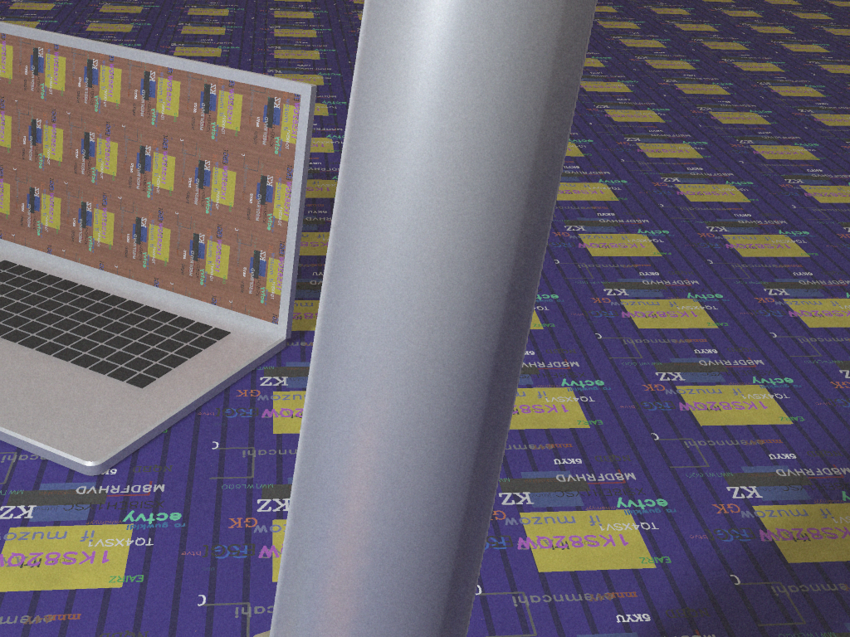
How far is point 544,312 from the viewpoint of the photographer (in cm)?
102.7

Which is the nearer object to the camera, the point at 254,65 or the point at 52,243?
the point at 52,243

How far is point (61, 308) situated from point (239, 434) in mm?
243

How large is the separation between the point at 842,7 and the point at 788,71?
2.552 ft

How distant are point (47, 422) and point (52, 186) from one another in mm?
306

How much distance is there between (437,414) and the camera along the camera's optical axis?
1.067 ft

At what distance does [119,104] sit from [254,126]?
0.144m

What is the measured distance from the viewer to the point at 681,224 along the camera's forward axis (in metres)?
1.253

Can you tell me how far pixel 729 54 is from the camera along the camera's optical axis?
207.0cm

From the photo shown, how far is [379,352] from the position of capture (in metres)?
0.323

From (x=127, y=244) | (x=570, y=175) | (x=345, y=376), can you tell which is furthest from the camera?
(x=570, y=175)

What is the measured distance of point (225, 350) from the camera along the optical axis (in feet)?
2.959

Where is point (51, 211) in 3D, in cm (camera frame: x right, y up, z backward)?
(-34.8, 10.0, -102.0)

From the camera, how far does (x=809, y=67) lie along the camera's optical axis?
6.587 ft

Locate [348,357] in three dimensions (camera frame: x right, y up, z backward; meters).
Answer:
(-0.023, -0.012, -0.328)

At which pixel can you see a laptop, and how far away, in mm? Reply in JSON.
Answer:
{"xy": [139, 238], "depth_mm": 979}

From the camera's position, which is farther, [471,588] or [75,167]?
[75,167]

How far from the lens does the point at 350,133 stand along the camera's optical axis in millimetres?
326
